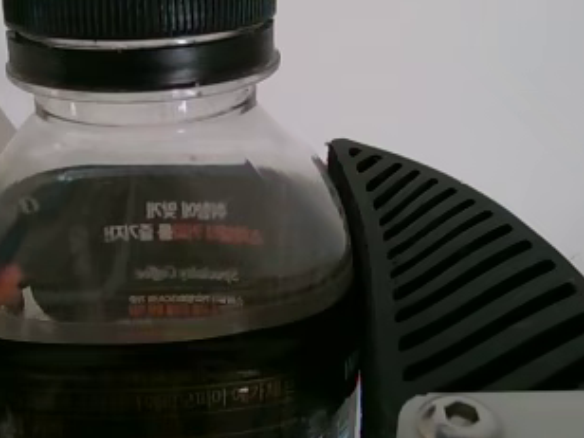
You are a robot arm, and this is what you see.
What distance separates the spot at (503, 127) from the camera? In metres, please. 0.901 metres.
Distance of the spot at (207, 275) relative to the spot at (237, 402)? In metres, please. 0.015 metres.
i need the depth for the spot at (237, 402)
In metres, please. 0.088 metres.
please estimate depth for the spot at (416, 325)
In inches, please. 3.4 inches.
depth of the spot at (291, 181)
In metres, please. 0.100 metres.
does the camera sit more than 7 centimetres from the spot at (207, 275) Yes.
